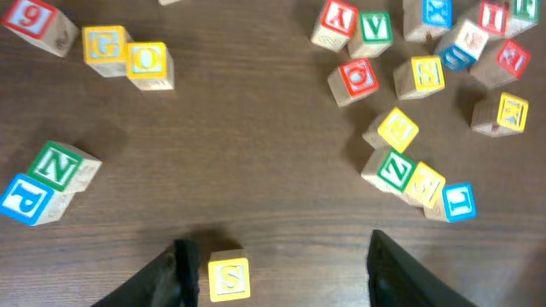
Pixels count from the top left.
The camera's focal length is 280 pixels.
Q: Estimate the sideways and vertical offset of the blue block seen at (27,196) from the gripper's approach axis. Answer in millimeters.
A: 180 left / 44 down
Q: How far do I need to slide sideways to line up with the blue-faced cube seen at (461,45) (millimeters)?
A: 182 right
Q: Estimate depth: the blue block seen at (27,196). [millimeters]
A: 201
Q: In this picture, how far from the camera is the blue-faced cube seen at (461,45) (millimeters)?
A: 265
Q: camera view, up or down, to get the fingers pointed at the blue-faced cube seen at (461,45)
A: up
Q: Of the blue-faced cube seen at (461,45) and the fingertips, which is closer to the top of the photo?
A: the blue-faced cube seen at (461,45)
